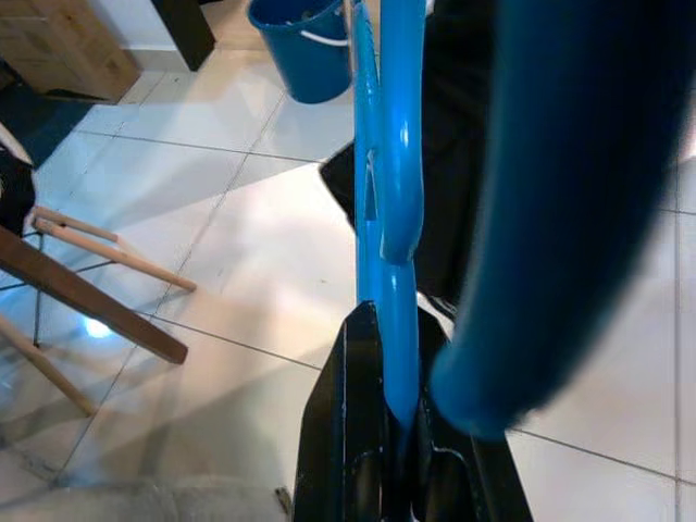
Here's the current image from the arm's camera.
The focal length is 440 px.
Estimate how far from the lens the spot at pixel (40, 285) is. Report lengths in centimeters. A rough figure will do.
71
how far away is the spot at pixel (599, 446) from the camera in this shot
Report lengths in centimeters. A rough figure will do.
68
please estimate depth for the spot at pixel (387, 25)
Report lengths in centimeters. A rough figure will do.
7
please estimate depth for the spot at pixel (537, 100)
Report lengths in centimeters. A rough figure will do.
6
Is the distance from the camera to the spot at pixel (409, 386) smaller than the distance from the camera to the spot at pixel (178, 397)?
yes
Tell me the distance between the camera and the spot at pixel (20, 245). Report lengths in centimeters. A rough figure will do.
68
